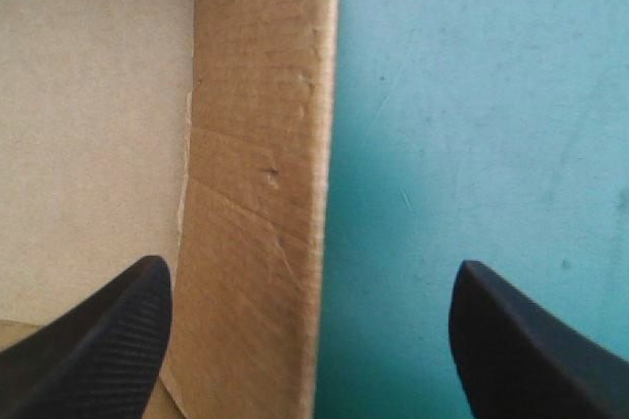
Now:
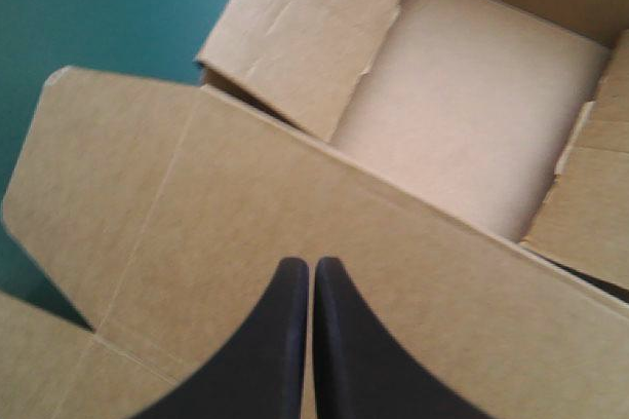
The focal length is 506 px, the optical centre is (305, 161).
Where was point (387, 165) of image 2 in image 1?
out of view
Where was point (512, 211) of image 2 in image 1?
out of view
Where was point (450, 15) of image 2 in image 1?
out of view
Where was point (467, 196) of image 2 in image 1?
out of view
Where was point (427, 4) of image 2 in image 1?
out of view
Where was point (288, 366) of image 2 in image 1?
on the gripper
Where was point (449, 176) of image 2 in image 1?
out of view
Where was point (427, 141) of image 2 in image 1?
out of view
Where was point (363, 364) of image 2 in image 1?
on the gripper
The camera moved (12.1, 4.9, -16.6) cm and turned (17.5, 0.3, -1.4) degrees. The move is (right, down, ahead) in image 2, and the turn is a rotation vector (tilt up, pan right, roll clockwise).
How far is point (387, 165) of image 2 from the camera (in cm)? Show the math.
Same point in image 1: out of view, so can't triangulate
Estimated depth ≈ 38.1 cm
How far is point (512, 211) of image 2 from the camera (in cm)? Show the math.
Same point in image 1: out of view, so can't triangulate
Estimated depth ≈ 36.8 cm
